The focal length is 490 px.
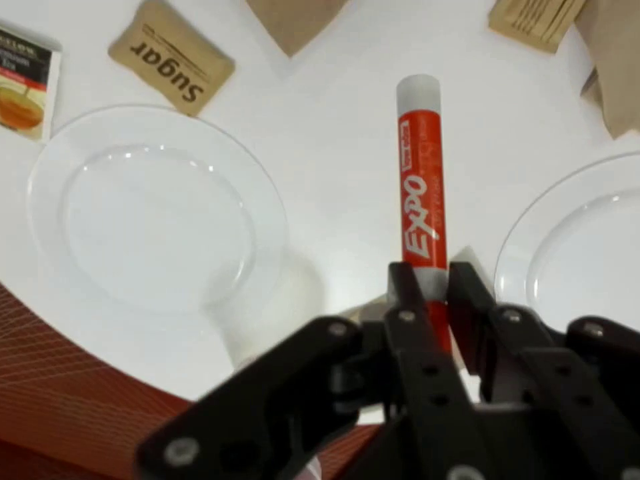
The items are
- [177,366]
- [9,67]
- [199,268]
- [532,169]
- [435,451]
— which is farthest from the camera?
[177,366]

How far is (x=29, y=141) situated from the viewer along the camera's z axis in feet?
1.090

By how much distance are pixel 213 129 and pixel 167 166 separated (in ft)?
0.141

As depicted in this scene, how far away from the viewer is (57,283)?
39.0 centimetres

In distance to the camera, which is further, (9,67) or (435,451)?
(9,67)

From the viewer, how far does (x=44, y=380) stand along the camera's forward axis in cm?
79.2

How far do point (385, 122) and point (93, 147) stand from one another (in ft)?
0.642

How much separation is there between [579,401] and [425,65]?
263 millimetres

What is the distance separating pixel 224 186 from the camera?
1.145 feet

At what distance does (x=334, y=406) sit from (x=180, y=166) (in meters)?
0.258

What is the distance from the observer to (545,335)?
118 mm

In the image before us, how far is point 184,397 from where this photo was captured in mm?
455

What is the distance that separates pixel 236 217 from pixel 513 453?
29.8 centimetres

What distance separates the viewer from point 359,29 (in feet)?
0.979

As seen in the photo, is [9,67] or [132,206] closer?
[9,67]

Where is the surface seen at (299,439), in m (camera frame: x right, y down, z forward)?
(-0.004, 0.043, 0.106)

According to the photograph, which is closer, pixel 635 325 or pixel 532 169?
pixel 532 169

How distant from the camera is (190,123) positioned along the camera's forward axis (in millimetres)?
327

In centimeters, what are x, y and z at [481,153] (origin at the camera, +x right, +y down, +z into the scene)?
(11.3, -6.1, 33.8)

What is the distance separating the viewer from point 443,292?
162 millimetres

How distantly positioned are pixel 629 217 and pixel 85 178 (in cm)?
39.6

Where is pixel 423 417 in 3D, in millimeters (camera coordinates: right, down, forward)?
(18, 30, 82)

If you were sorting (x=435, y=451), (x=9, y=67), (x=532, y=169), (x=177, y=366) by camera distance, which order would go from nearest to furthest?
(x=435, y=451) → (x=9, y=67) → (x=532, y=169) → (x=177, y=366)
